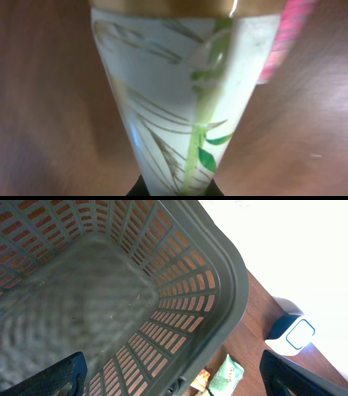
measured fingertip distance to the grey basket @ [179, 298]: 25.2 centimeters
